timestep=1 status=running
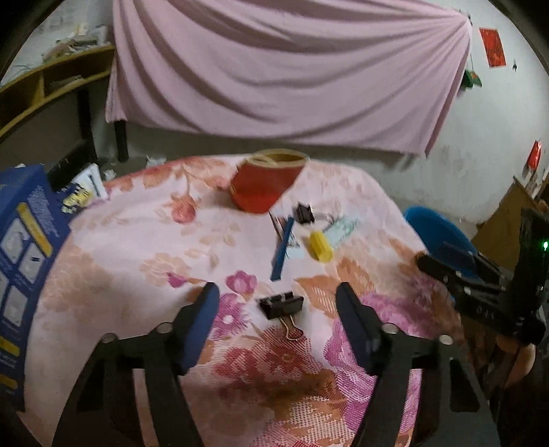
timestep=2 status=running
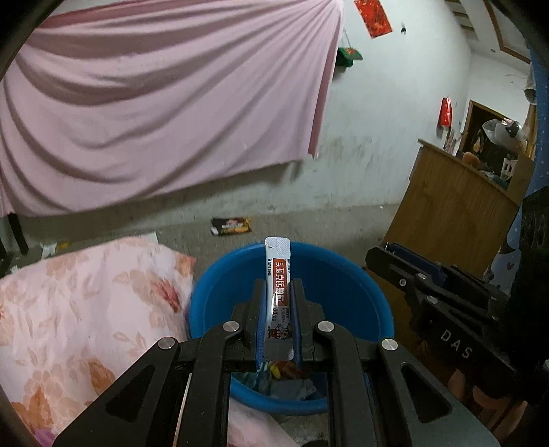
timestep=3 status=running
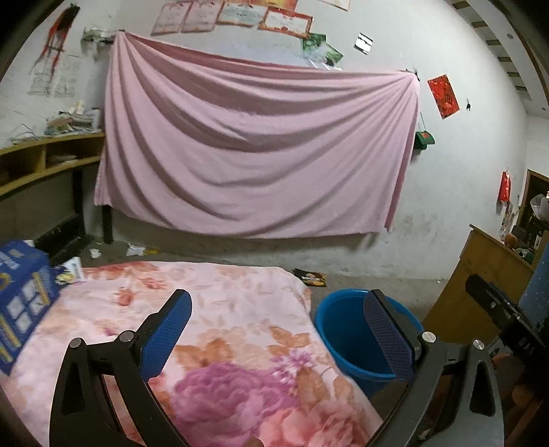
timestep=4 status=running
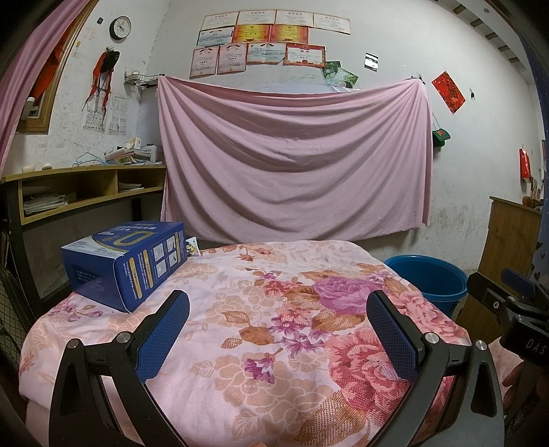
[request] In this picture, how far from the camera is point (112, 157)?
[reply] 91.9 cm
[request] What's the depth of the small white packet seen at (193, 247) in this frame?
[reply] 41.1 cm
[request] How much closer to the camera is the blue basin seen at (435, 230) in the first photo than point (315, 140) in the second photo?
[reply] 63.3 cm
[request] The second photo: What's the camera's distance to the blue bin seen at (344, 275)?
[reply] 33.5 cm
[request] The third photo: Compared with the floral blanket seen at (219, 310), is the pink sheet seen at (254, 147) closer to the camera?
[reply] nope
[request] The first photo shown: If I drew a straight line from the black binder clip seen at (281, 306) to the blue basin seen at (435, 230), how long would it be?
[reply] 49.6 cm
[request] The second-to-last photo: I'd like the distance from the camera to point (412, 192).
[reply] 126.4 cm
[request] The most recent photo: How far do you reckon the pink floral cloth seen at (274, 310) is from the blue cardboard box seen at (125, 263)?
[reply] 18.7 cm
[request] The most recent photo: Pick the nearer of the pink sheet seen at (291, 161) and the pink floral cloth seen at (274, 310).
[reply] the pink floral cloth
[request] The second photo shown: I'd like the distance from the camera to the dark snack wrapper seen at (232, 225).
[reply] 117.1 cm
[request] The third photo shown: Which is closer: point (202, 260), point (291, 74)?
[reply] point (291, 74)
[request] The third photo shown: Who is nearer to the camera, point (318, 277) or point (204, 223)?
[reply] point (204, 223)
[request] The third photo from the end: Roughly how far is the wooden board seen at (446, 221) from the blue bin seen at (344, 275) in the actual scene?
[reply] 47.4 cm
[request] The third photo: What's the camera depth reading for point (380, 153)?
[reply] 106.8 cm
